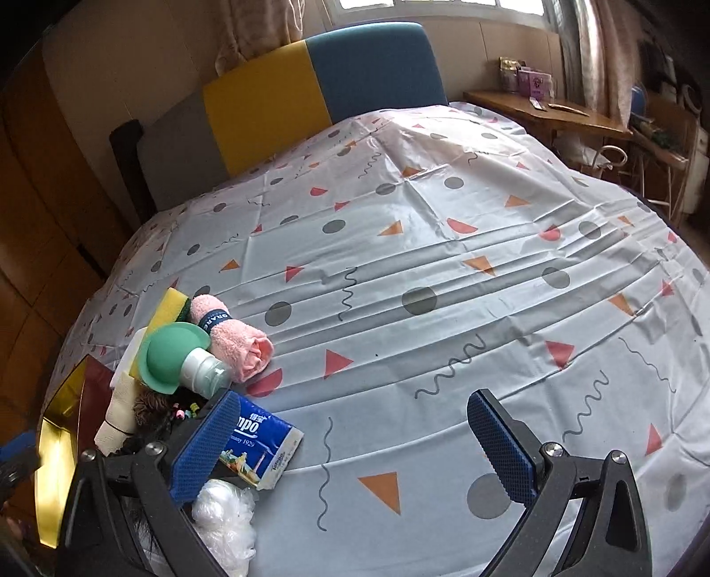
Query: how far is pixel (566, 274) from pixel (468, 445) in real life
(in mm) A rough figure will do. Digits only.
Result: 189
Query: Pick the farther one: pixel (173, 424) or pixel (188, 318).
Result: pixel (188, 318)
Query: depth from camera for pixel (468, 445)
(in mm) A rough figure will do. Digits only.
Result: 152
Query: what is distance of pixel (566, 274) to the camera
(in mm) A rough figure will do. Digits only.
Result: 206
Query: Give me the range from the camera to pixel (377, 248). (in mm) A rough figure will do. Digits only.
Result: 291
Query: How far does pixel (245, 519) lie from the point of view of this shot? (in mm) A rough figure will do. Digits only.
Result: 130
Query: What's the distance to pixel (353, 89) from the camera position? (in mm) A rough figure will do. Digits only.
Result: 613
